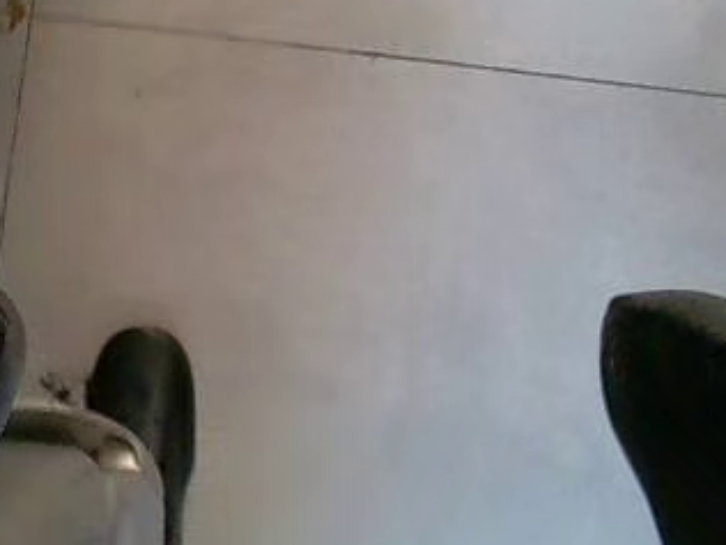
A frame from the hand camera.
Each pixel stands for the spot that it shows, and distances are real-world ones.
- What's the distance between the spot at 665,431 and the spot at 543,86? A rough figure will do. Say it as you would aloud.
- Fifty-nine centimetres.
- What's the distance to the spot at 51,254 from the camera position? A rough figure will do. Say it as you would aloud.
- Sixty-one centimetres.
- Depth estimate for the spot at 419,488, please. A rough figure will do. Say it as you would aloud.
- Sixty-six centimetres.
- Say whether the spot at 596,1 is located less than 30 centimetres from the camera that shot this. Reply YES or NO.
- NO.
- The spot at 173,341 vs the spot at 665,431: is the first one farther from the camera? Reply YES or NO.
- YES.
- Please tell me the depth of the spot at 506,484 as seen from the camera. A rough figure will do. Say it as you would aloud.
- Sixty-seven centimetres.
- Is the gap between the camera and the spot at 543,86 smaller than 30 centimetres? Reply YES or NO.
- NO.
